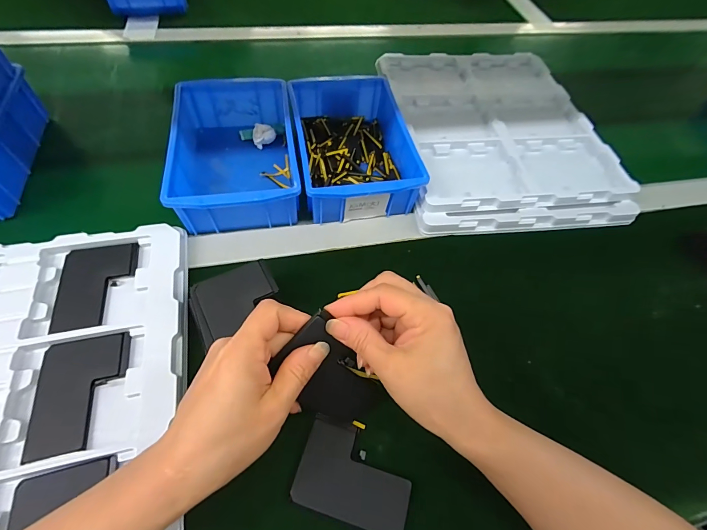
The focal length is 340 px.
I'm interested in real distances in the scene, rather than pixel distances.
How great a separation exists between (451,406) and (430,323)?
5.2 centimetres

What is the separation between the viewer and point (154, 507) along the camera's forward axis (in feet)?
0.587

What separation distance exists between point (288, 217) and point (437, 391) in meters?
0.248

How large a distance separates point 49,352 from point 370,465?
29.1 cm

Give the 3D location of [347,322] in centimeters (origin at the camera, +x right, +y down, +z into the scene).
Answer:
(-0.4, 3.9, 23.4)

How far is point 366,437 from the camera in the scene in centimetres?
28.3

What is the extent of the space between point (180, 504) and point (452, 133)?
480 mm

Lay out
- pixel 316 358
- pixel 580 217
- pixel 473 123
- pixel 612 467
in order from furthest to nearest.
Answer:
pixel 473 123
pixel 580 217
pixel 612 467
pixel 316 358

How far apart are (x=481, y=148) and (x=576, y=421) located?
338 millimetres

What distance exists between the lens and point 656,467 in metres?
0.296

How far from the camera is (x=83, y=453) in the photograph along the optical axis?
0.255 metres

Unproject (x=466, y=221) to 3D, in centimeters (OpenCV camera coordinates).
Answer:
(13.3, -5.2, 39.9)

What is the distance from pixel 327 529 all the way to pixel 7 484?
23.4 centimetres

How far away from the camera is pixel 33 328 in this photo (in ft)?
0.986

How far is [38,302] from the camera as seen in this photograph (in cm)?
31.2

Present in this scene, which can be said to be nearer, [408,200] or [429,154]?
[408,200]

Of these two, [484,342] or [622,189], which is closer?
[484,342]

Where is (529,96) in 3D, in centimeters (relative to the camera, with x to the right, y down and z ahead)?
(27.6, -26.5, 53.1)

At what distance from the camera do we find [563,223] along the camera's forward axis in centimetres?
41.8

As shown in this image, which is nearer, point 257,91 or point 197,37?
point 257,91

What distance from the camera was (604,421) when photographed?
1.010ft

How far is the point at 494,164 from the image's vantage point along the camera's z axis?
1.466ft

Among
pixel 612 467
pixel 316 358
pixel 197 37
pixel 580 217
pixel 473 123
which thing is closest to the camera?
pixel 316 358
